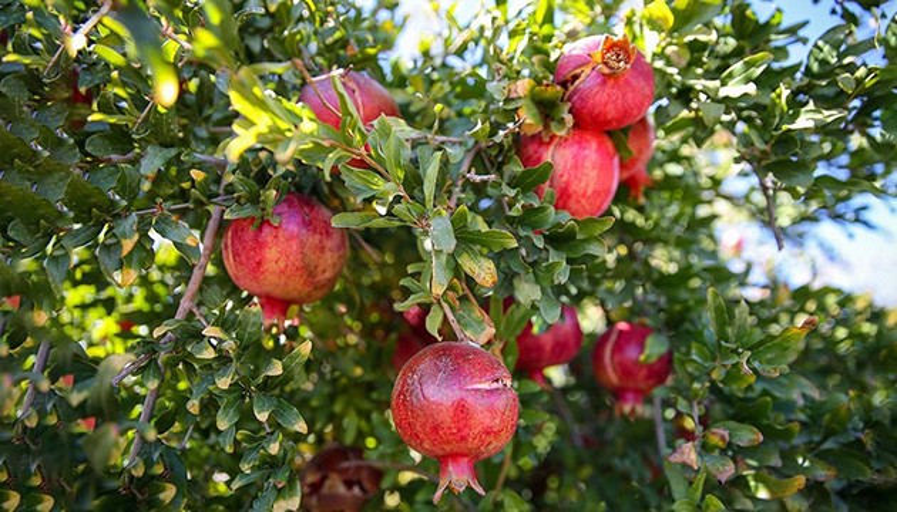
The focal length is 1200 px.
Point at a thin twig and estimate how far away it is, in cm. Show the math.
Pixel: (182, 315)
Edge pixels: (128, 465), (222, 178)
Apparent size = sqrt((222 - 128)^2 + (465 - 178)^2) = 302 px
True size: about 21.3 cm
Distance = focal length * true size / apparent size = 1200 * 21.3 / 302 = 84.6 cm
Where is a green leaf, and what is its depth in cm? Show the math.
Pixel: (363, 221)
Edge pixels: (331, 219), (405, 224)
Apparent size = sqrt((405 - 331)^2 + (224 - 219)^2) = 74 px
True size: about 5.0 cm
Distance = focal length * true size / apparent size = 1200 * 5.0 / 74 = 81.1 cm
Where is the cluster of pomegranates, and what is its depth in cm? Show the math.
Pixel: (595, 114)
Edge pixels: (578, 218), (615, 39)
Apparent size = sqrt((615 - 578)^2 + (218 - 39)^2) = 183 px
True size: about 13.7 cm
Distance = focal length * true size / apparent size = 1200 * 13.7 / 183 = 89.8 cm
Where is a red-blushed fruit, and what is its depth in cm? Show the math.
Pixel: (454, 410)
Edge pixels: (447, 342), (463, 489)
Apparent size = sqrt((463 - 447)^2 + (489 - 342)^2) = 148 px
True size: about 9.9 cm
Distance = focal length * true size / apparent size = 1200 * 9.9 / 148 = 80.3 cm
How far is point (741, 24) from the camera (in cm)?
98.5
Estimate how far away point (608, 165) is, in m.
0.915
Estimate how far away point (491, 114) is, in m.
0.908
